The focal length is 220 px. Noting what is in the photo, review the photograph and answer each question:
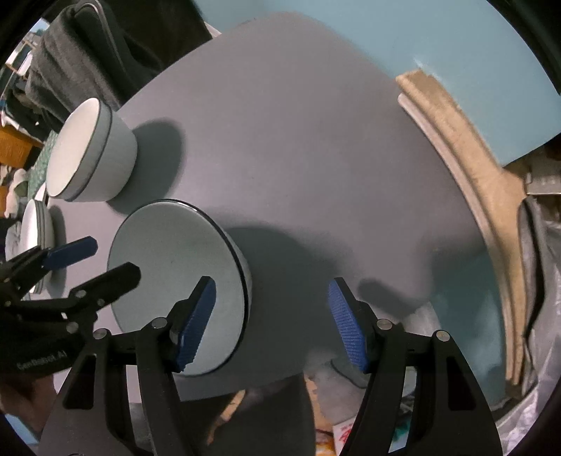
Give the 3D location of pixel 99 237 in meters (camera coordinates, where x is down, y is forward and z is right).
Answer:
(0.011, 0.205, -0.208)

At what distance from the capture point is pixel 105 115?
137mm

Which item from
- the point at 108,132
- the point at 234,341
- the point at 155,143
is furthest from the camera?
the point at 155,143

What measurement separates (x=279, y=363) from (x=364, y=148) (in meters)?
0.187

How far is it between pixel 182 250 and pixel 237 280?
0.039 meters

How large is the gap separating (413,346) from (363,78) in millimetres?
214

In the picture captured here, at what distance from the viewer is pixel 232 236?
170mm

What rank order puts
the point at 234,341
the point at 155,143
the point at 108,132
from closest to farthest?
the point at 234,341 → the point at 108,132 → the point at 155,143

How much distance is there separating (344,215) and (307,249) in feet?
0.123

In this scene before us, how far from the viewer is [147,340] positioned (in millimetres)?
62

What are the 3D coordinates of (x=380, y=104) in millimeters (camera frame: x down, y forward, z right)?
(-110, 153, 98)

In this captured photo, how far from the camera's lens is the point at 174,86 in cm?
20.1

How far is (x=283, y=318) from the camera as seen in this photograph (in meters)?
0.156

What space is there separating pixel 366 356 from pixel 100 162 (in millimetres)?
229

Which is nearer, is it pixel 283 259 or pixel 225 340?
pixel 225 340

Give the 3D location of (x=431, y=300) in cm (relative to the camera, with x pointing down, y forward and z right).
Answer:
(5.8, 13.2, 12.9)

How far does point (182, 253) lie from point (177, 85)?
0.680 feet

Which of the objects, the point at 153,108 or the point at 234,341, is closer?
the point at 234,341

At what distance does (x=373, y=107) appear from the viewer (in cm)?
15.4

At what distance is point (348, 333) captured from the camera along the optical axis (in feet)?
0.263

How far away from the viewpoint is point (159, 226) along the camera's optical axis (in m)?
0.125

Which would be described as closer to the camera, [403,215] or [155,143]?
[403,215]

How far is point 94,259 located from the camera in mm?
204
